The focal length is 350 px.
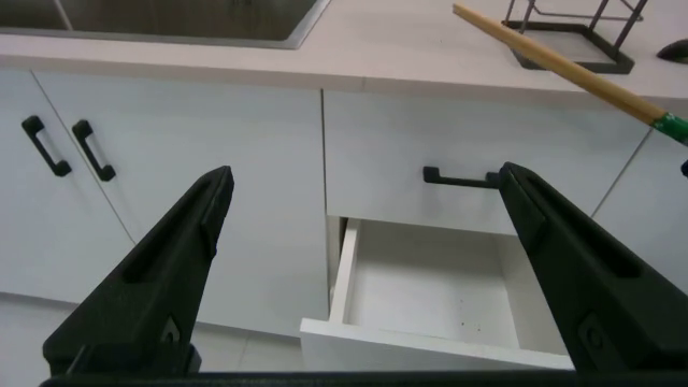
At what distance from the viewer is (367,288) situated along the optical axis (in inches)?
25.63

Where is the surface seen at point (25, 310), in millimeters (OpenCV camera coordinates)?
(-866, 307, 957)

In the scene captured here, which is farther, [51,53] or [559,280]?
[51,53]

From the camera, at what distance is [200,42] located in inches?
17.95

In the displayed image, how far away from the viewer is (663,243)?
0.50 m

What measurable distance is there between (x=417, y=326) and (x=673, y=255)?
39.6cm

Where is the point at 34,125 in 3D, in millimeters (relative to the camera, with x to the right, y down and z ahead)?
(-440, -104, 501)

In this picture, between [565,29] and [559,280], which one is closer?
[559,280]

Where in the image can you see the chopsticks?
[569, 65]

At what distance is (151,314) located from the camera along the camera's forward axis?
0.07m

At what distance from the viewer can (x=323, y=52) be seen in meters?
0.43

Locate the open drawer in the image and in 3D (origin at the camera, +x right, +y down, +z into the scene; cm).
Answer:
(431, 290), at (16.6, 17.2, 65.2)

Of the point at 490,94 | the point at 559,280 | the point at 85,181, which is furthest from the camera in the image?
the point at 85,181

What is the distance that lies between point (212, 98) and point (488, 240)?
0.59 m

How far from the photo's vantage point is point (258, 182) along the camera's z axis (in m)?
0.52

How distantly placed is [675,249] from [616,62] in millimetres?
303

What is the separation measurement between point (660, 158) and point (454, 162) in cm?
23.7

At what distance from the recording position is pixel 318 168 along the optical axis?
0.49 m

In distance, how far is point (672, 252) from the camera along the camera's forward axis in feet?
1.68

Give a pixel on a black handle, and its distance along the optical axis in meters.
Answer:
[462,182], 0.447 meters
